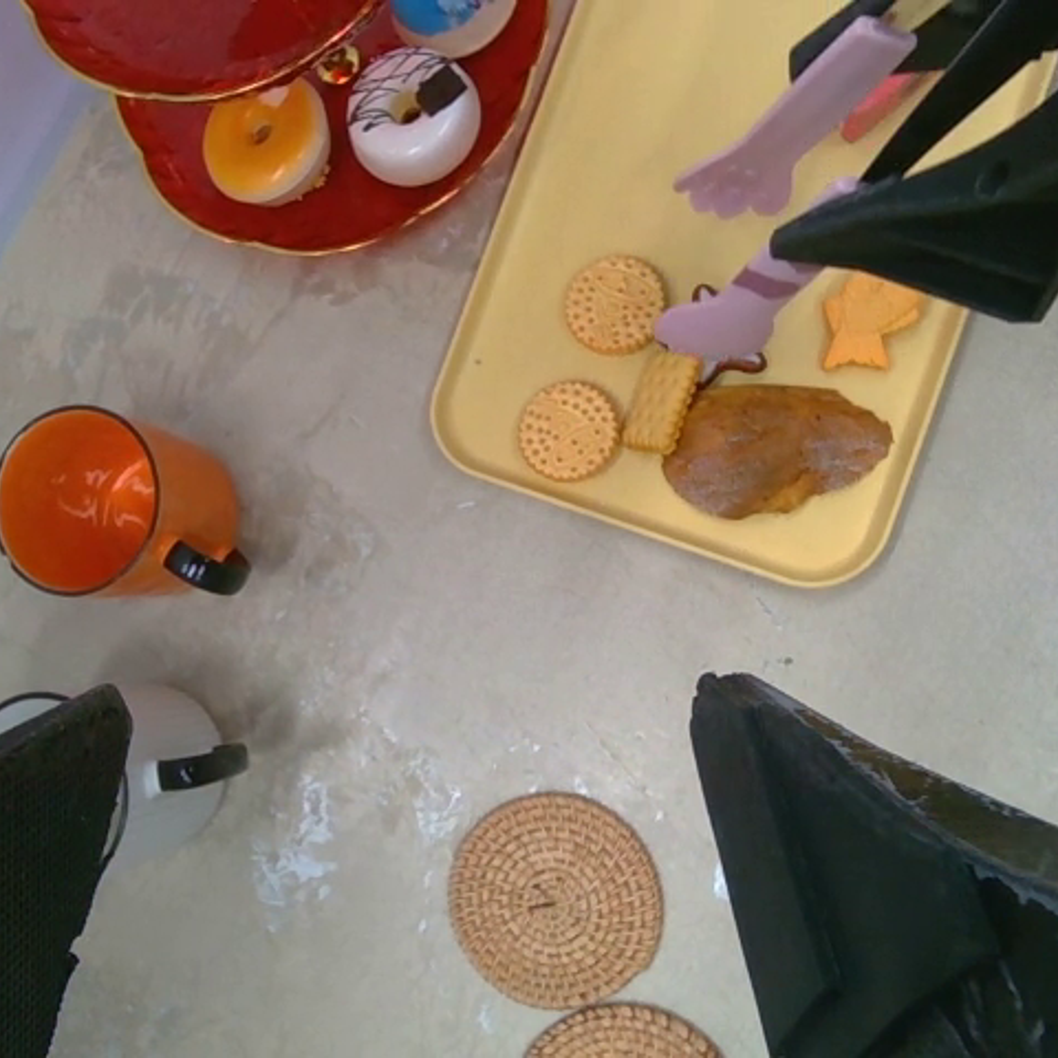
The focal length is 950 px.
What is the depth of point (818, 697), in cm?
42.6
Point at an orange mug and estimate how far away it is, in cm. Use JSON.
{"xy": [113, 505], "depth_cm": 48.0}
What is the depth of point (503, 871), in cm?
44.7
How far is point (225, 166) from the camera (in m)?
0.485
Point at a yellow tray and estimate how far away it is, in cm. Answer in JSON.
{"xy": [671, 67], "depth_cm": 46.5}
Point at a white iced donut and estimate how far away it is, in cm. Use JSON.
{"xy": [411, 115], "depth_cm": 47.1}
